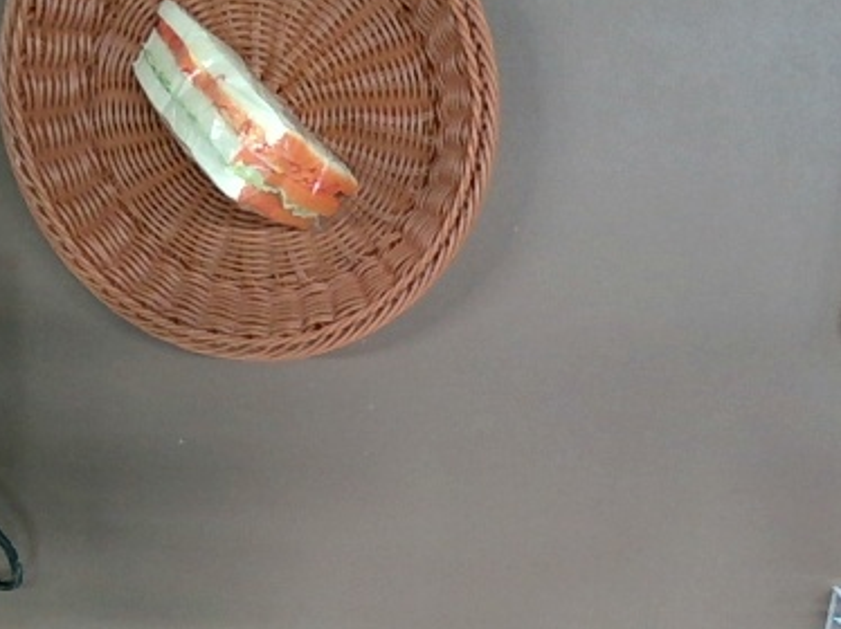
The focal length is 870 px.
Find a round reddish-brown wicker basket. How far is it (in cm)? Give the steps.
Location: (97, 250)
Opposite edges: (1, 125), (495, 125)
Apparent size = 495 − 1 = 494 px
Real size ≈ 29.6 cm
Depth = focal length × real size ÷ apparent size = 870 × 29.6 ÷ 494 = 52.1 cm
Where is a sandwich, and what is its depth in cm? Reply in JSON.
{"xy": [243, 115], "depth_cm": 46.3}
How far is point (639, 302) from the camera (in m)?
0.593
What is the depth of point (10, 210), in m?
0.584
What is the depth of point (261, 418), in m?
0.628
